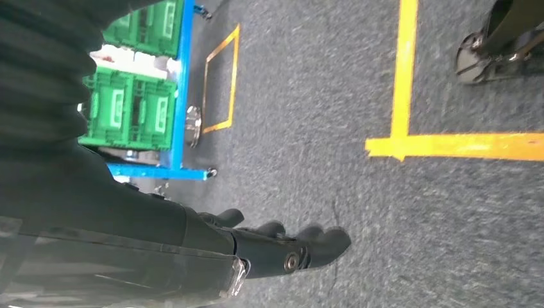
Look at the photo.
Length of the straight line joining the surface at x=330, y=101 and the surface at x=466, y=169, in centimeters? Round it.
29 centimeters
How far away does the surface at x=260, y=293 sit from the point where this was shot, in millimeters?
752 millimeters
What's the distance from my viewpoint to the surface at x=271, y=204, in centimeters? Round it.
74 centimeters
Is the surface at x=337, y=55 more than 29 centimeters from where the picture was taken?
Yes
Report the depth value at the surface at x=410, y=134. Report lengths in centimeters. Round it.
42 centimeters
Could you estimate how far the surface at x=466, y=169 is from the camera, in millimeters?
356 millimeters
